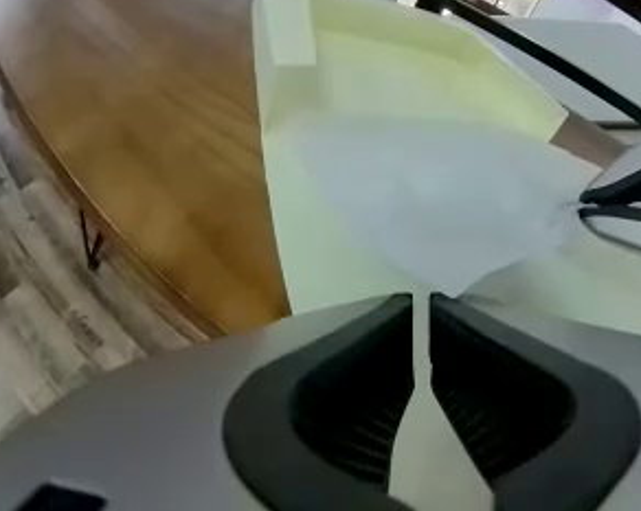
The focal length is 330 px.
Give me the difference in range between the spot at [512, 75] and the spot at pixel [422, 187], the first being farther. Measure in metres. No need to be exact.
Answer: Roughly 0.09 m farther from the camera.
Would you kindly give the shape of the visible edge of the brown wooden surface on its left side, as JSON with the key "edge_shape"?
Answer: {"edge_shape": "curved"}
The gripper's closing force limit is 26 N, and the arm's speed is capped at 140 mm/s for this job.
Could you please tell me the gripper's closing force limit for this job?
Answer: The gripper's closing force limit is 26 N.
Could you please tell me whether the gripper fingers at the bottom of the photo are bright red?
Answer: No, the gripper fingers are black rather than bright red.
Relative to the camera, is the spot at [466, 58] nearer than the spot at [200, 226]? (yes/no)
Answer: No.
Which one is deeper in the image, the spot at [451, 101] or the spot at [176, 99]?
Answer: Farther: the spot at [451, 101]
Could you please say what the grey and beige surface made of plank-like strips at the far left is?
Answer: It is a floor with a wood-plank look.
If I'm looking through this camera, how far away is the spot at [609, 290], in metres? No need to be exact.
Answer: 0.20 m or so.
